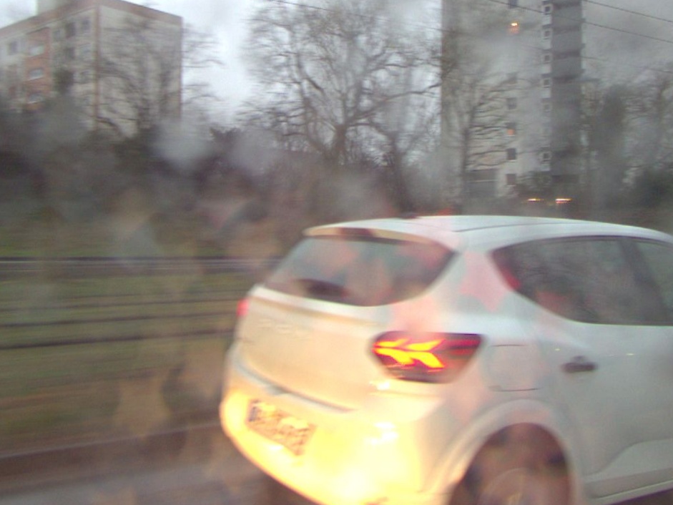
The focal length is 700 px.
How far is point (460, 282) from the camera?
313cm

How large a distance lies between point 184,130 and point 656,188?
31795 mm

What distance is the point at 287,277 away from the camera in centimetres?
255

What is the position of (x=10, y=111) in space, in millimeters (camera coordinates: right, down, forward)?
(-13055, -5397, 27000)

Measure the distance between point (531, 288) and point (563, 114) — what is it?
45832mm

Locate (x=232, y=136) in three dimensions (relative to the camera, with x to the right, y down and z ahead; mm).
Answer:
(-4734, -4988, 31259)

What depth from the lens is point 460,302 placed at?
3085 millimetres

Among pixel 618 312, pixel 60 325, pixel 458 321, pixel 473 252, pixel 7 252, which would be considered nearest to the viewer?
pixel 458 321

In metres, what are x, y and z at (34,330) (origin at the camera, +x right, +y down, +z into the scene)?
(-3.48, 0.86, 7.92)

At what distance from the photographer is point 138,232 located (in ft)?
85.7

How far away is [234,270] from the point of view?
263 cm

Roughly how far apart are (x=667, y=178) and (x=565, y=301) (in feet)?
160

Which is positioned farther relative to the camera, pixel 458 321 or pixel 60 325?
pixel 60 325

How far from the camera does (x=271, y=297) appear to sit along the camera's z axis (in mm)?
2489

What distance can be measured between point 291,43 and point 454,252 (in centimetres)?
368

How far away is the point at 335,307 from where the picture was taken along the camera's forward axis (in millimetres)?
2584

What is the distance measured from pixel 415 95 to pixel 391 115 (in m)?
1.68

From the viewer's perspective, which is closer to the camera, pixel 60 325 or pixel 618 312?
pixel 618 312

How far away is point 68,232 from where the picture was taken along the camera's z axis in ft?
81.1

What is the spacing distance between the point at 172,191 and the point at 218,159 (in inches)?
120

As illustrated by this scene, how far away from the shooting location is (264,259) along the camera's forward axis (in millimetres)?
2654

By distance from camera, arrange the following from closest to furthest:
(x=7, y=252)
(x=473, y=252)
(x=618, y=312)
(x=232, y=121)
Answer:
(x=473, y=252) < (x=618, y=312) < (x=7, y=252) < (x=232, y=121)
